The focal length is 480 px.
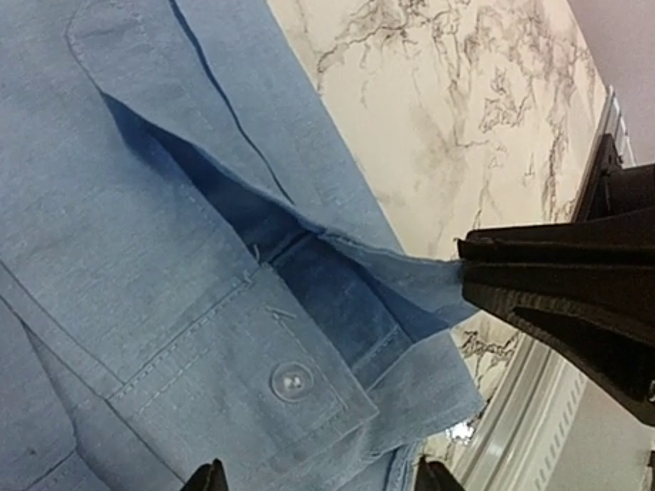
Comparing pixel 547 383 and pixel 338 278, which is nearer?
pixel 338 278

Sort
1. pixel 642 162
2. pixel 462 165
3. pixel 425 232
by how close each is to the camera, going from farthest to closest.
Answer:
pixel 642 162 > pixel 462 165 > pixel 425 232

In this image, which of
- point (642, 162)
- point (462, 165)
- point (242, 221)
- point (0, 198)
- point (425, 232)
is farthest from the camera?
point (642, 162)

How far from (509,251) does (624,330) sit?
35 millimetres

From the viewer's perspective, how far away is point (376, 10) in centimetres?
22.3

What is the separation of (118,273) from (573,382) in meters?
0.35

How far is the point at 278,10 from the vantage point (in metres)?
0.18

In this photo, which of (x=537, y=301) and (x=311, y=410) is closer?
(x=537, y=301)

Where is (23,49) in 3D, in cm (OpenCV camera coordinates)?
(-8.5, -5.5, 10.8)

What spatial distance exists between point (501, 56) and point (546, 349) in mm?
210

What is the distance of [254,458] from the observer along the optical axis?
0.478 feet

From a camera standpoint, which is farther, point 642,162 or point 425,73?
point 642,162

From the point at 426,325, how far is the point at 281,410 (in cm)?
6.3

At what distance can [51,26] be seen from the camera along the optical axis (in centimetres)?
11.4

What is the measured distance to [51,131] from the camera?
114 millimetres

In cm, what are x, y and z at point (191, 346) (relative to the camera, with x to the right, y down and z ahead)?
(-4.1, 3.0, 13.8)

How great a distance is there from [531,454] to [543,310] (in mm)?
230

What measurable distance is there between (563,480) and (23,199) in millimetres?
407

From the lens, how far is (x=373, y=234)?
0.625 feet

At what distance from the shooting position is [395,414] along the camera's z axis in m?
0.18

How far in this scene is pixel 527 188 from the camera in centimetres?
30.9

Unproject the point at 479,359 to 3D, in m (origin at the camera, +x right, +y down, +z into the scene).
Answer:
(0.083, 0.063, 0.251)

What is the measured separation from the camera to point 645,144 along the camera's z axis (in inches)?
21.38
